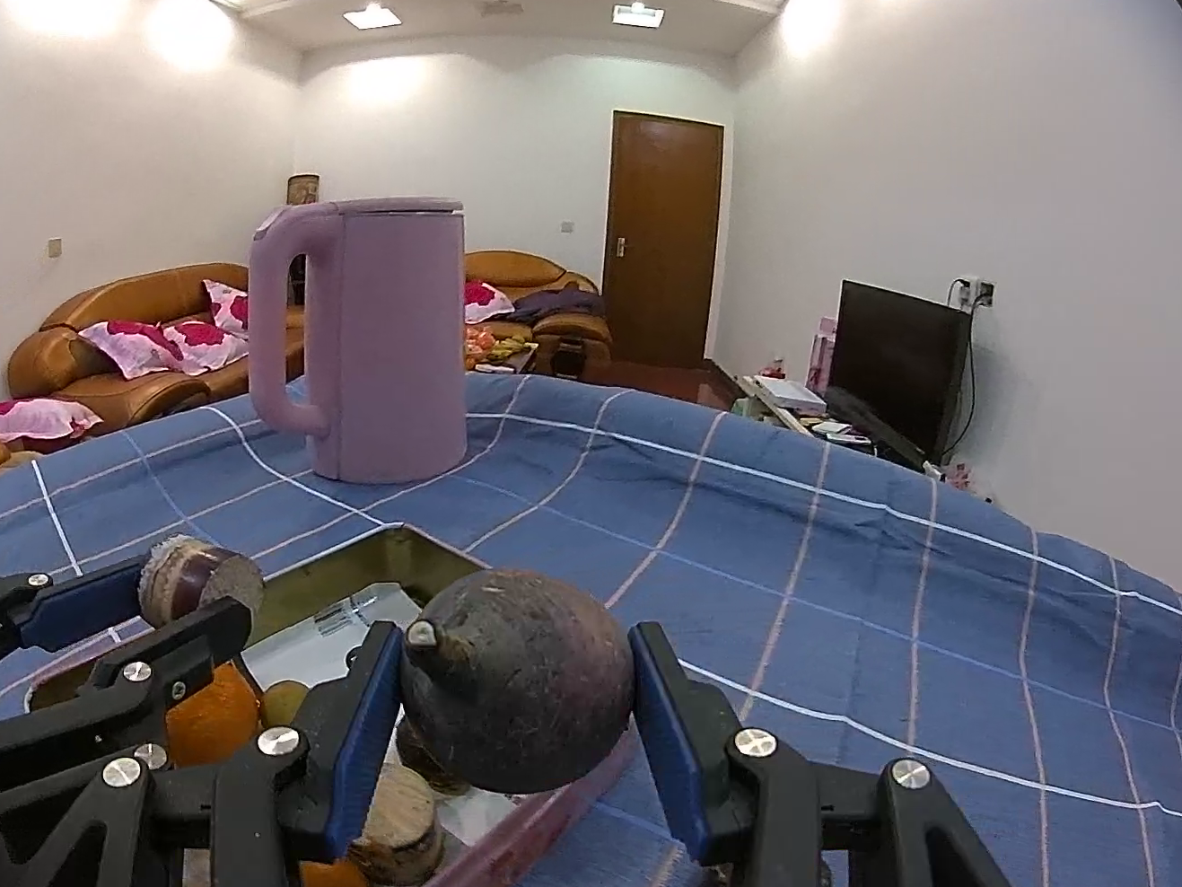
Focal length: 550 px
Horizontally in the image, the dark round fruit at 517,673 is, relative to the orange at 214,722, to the right.
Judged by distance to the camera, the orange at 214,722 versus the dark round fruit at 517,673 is farther.
